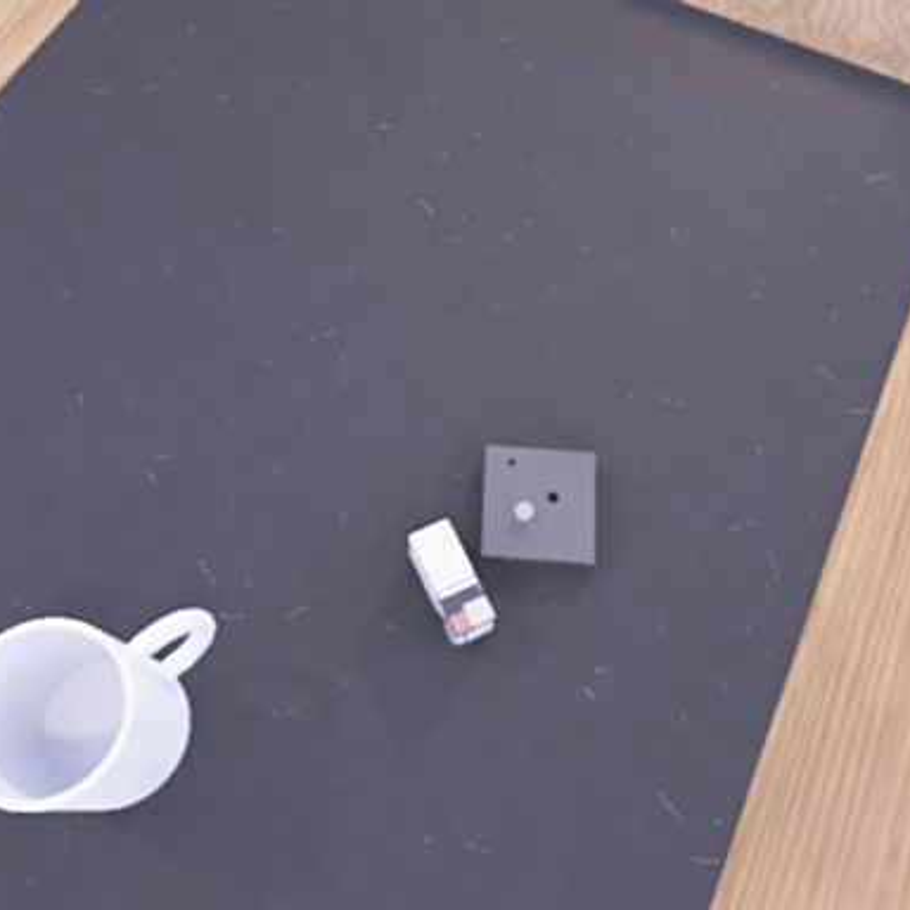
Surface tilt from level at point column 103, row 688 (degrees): 0
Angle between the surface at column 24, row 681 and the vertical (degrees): 0
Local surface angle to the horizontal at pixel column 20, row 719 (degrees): 90
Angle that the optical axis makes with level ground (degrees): 68
